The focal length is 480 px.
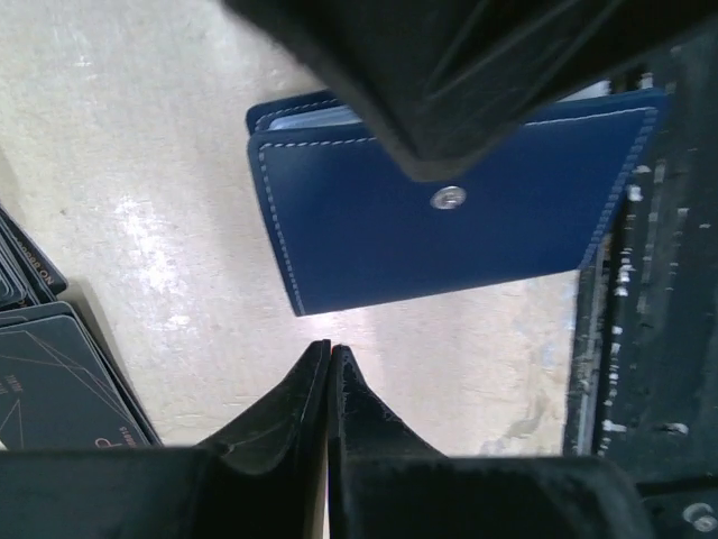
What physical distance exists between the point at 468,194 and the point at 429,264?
0.029 m

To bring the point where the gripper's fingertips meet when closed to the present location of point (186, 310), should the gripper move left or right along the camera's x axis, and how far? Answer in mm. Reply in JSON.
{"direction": "left", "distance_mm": 57}

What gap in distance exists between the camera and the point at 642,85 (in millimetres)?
160

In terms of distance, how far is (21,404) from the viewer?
0.613 ft

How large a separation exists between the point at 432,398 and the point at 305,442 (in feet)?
0.468

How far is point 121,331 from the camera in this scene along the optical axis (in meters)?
0.186

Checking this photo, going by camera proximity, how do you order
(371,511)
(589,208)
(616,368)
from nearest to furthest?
(371,511)
(589,208)
(616,368)

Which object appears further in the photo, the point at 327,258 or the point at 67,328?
the point at 67,328

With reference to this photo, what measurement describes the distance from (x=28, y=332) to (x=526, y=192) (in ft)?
0.576

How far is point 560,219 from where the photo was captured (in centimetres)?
14.3

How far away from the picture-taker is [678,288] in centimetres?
19.2

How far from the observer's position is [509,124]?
8.6cm

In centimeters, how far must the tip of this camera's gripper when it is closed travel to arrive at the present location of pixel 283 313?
4.6

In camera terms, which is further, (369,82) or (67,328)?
(67,328)

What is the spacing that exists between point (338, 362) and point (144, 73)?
0.109 meters

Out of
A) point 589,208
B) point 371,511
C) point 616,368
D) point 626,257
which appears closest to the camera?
point 371,511

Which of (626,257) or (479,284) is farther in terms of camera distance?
(626,257)

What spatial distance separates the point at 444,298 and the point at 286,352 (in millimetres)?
67

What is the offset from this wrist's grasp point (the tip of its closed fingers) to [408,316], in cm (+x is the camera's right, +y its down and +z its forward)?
(2.9, -0.7, 4.5)

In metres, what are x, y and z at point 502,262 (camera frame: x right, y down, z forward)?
(0.046, -0.002, 0.156)

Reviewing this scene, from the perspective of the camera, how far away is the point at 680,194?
176 millimetres

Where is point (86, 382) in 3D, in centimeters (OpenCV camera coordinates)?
(-10.5, 4.4, 18.4)

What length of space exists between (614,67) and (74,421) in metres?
0.216

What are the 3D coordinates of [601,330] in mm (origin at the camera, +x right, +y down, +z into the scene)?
(102, 26, 201)

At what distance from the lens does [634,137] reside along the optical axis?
0.404 feet

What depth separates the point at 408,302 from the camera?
0.190 m

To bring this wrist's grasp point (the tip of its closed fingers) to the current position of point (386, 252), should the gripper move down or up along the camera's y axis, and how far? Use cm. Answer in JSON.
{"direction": "up", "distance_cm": 3.1}
